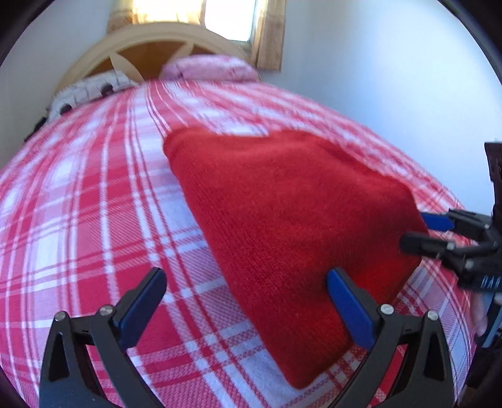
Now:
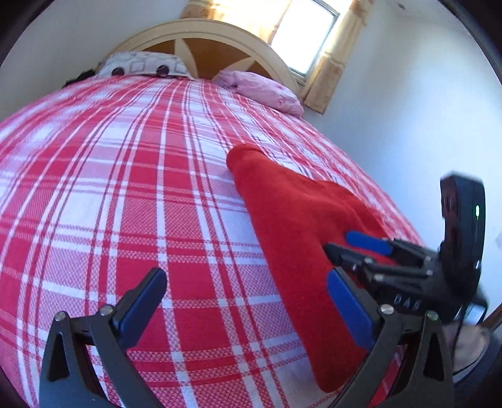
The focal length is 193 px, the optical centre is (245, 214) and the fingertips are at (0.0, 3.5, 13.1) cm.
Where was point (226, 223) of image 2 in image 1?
[167, 213]
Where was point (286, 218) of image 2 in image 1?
[221, 187]
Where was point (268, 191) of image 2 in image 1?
[196, 164]
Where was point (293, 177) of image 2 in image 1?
[226, 139]
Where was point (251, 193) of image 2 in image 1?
[182, 173]
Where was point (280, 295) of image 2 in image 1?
[225, 277]
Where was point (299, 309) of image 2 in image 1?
[246, 291]
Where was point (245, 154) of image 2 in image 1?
[175, 137]
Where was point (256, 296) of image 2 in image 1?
[205, 282]
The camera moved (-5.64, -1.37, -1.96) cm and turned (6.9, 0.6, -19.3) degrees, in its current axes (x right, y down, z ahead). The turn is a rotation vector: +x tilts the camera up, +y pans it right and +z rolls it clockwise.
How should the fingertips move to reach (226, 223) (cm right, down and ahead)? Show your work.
Match in image 1: (167, 213)
Lens distortion: too large to triangulate
Estimated depth ≈ 18.9 cm
Right of the camera = (x - centre x) × depth / focal length = (226 - 245) × 18.9 / 193 = -1.9 cm
Down from the camera = (y - centre y) × depth / focal length = (223 - 214) × 18.9 / 193 = 0.9 cm
From the fingertips = (right, down, depth) - fingertips = (-1.9, 0.9, 18.9) - (0.0, 3.5, 13.1) = (-1.9, -2.6, 5.8) cm
Between the fingers? no
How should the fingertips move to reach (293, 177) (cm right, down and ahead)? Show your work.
Match in image 1: (226, 139)
Lens distortion: small
With the camera's turn undone = (226, 139) rotated by (-6.9, -0.6, 19.3) degrees = (246, 162)
Disparity in x = 246 - 293 = -47 px
Pixels from centre = 246 - 245 = 1 px
Depth = (focal length × move right - pixels from centre × move ahead) / disparity = (193 × (-5.64) - 1 × (-1.96)) / (-47) = (-1088.52 - (-1.96)) / (-47) = -1086.56 / (-47) = 23.1 cm
Right of the camera ≈ 6.0 cm
Down from the camera ≈ -4.6 cm
From the fingertips = (right, down, depth) - fingertips = (6.0, -4.6, 23.1) - (0.0, 3.5, 13.1) = (6.0, -8.1, 10.0) cm
Between the fingers? no
